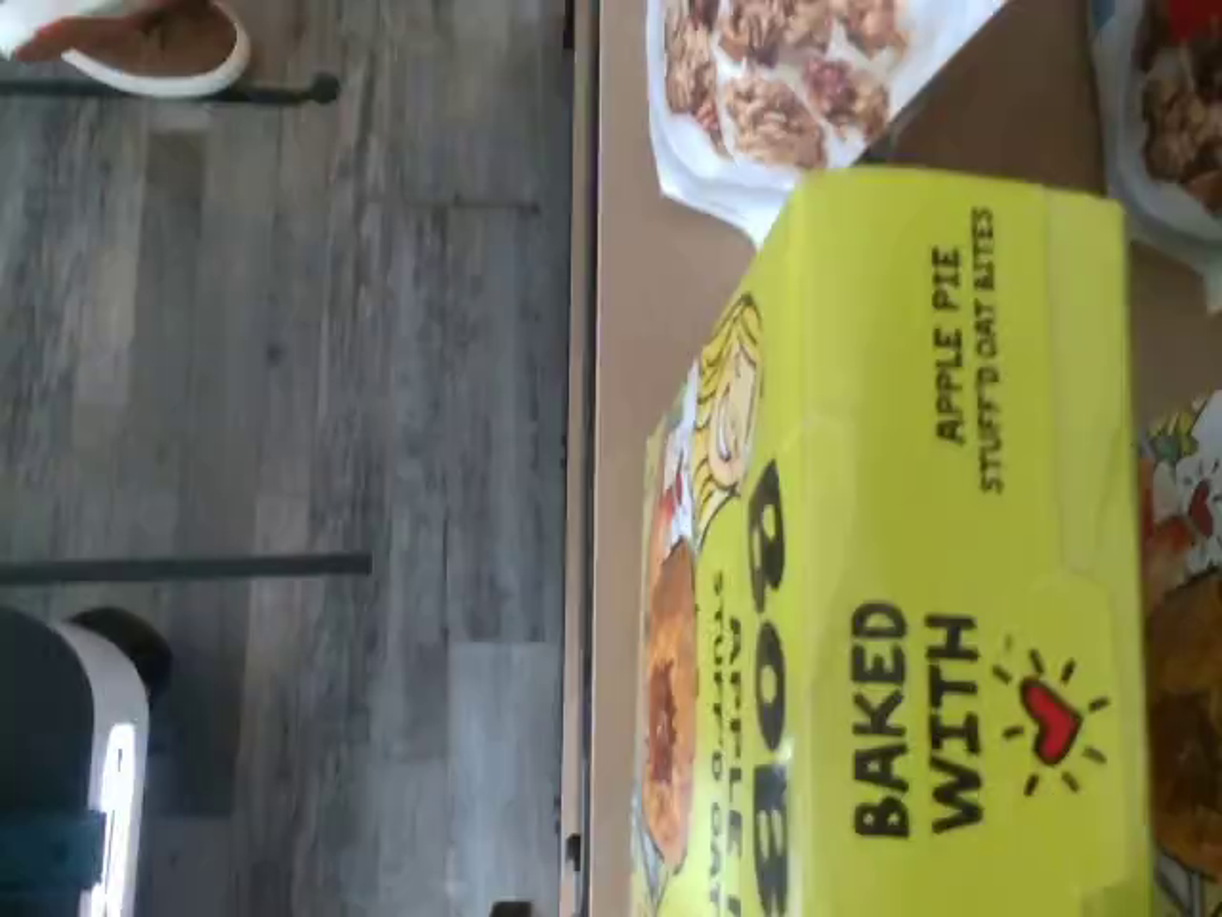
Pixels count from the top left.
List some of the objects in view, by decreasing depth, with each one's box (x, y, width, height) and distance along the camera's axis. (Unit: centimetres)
1. black metal bar: [0, 73, 342, 34], 112.5 cm
2. brown shoe: [63, 2, 187, 95], 108.2 cm
3. black metal bar: [0, 552, 372, 34], 101.2 cm
4. granola snack bag: [1090, 0, 132, 309], 30.7 cm
5. granola snack bag: [645, 0, 359, 245], 27.1 cm
6. yellow snack box: [630, 170, 523, 747], 14.6 cm

